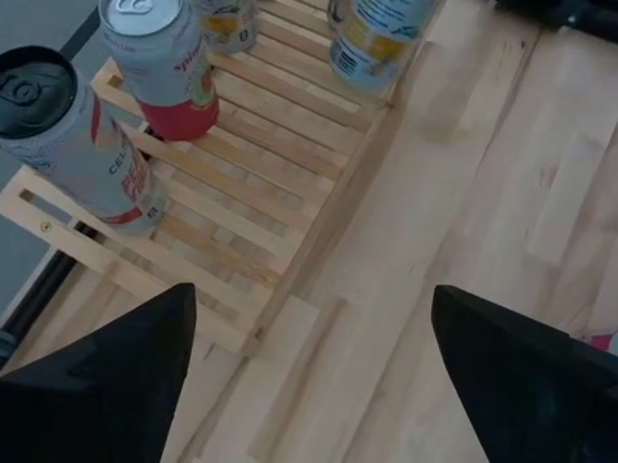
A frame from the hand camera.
how far left-right is the black lid near (26, 93) relative to the hand
Left: 14.0 cm

Is the red-and-white Spindrift can near (164, 64) sitting left or right of the fingertips?
Left

Teleop check: in the wrist view, should I jog up or down to line up with the black lid near (26, 93), and how far?
Up: 5.2 cm

Give the along-axis distance from the fingertip plane to the red-and-white Spindrift can near (164, 64).
20.3 cm

Suppose you drive the end effector forward by 6.5 cm. Would you still come up short of the black lid near (26, 93)?
Yes

